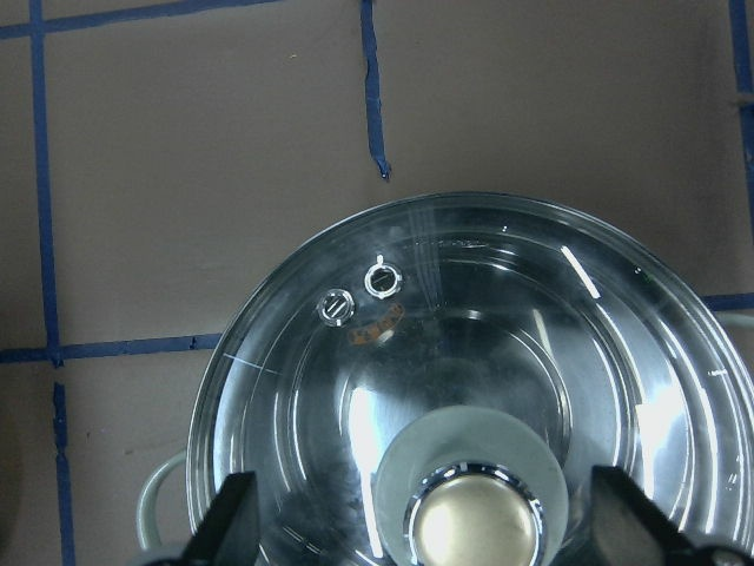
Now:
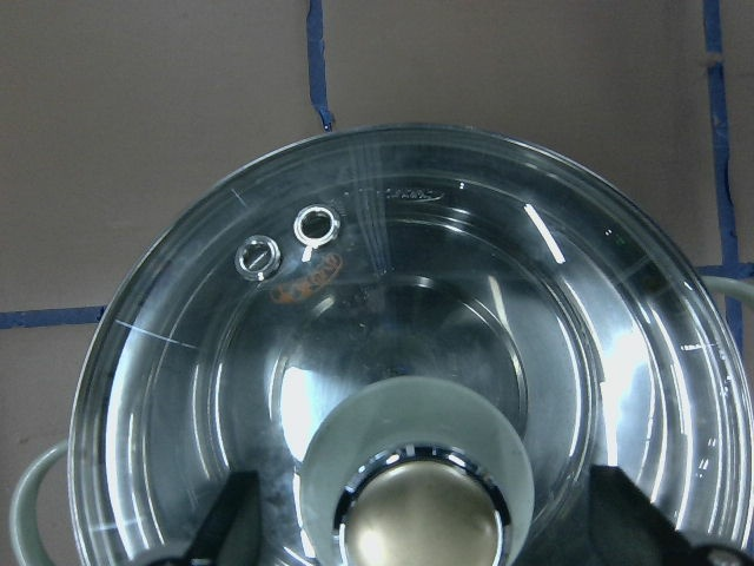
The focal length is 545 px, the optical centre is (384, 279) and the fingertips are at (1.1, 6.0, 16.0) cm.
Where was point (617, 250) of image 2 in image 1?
[643, 292]
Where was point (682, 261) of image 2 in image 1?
[699, 300]
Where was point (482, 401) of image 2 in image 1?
[523, 426]
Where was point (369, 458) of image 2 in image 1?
[430, 472]
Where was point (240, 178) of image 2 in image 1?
[319, 241]
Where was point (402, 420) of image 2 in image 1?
[456, 441]
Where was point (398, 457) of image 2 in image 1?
[454, 472]
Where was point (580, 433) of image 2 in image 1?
[620, 450]
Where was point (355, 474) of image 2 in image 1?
[419, 485]
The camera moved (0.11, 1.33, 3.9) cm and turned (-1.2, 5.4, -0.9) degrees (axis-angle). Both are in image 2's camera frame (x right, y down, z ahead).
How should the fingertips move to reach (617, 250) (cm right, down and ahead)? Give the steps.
Match in image 1: (643, 292)
Lens distortion: small
Corrected for the turn = (643, 292) rotated by (1.2, -5.4, 0.9) degrees = (582, 284)
Shift in x = 582 - 617 = -35 px
Pixels from centre = 582 - 384 = 198 px
Depth = (focal length * move right - pixels from centre * move ahead) / shift = (545 * 0.11 - 198 * 3.9) / (-35) = (59.95 - 772.2) / (-35) = -712.25 / (-35) = 20.4 cm
Right of the camera = (x - centre x) * depth / focal length = (617 - 384) * 20.4 / 545 = 8.7 cm
Down from the camera = (y - centre y) * depth / focal length = (250 - 279) * 20.4 / 545 = -1.1 cm
Offset = (right, down, depth) - fingertips = (8.7, -1.1, 20.4) - (1.1, 6.0, 16.0) = (7.6, -7.1, 4.4) cm
Between the fingers? no
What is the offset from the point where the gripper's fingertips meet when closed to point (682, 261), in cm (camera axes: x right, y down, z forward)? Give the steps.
Match in image 1: (699, 300)
Lens distortion: small
Corrected for the turn = (699, 300) rotated by (1.2, -5.4, 0.9) degrees = (633, 292)
Shift in x = 633 - 682 = -49 px
Pixels from centre = 633 - 384 = 249 px
Depth = (focal length * move right - pixels from centre * move ahead) / shift = (545 * 0.11 - 249 * 3.9) / (-49) = (59.95 - 971.1) / (-49) = -911.15 / (-49) = 18.6 cm
Right of the camera = (x - centre x) * depth / focal length = (682 - 384) * 18.6 / 545 = 10.2 cm
Down from the camera = (y - centre y) * depth / focal length = (261 - 279) * 18.6 / 545 = -0.6 cm
Offset = (right, down, depth) - fingertips = (10.2, -0.6, 18.6) - (1.1, 6.0, 16.0) = (9.1, -6.6, 2.6) cm
Between the fingers? no
